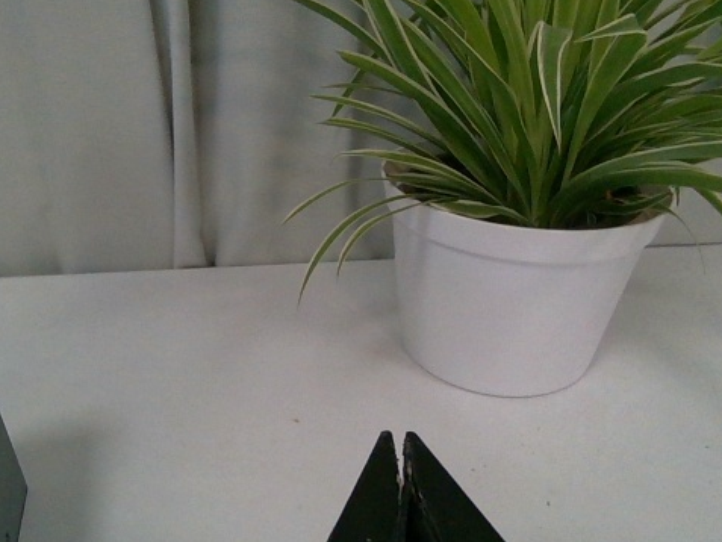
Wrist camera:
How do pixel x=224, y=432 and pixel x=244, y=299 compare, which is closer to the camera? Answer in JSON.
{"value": "pixel x=224, y=432"}

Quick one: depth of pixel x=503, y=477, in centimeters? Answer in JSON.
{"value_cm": 34.2}

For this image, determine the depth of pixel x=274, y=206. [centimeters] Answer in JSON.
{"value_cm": 54.8}

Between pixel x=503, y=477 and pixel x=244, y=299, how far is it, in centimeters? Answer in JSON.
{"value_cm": 26.9}

